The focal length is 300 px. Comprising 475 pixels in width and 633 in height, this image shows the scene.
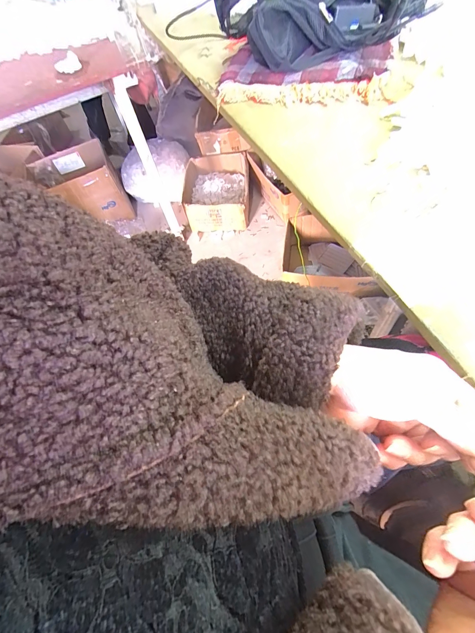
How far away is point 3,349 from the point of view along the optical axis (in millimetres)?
85

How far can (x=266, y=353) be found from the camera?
20.0cm

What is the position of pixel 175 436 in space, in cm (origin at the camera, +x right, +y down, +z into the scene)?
(-2.2, 4.3, 10.5)

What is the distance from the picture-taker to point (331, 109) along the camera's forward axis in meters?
0.480

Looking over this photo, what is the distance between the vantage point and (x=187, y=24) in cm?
63.7

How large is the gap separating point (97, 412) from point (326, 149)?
498mm

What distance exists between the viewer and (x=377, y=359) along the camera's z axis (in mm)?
210

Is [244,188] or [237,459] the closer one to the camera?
[237,459]

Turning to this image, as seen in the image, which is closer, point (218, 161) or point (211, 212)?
point (211, 212)

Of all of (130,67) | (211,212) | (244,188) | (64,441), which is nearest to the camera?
(64,441)

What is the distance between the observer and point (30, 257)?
0.336 ft

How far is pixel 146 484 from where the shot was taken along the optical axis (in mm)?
100

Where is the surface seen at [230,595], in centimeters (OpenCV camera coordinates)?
(-0.3, 11.2, 11.9)

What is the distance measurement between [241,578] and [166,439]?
75mm

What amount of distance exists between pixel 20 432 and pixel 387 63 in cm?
66.3

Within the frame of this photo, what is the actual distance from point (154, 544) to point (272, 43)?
0.666 metres

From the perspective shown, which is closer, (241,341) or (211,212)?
(241,341)

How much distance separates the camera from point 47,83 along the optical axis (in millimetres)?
807

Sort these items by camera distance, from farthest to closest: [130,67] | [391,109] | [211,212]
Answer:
[211,212] → [130,67] → [391,109]

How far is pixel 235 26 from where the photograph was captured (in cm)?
59.0

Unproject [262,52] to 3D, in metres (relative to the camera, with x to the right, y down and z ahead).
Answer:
(0.042, -0.439, 0.493)

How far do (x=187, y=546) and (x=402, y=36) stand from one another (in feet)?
2.587

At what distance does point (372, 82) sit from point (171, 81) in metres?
1.317
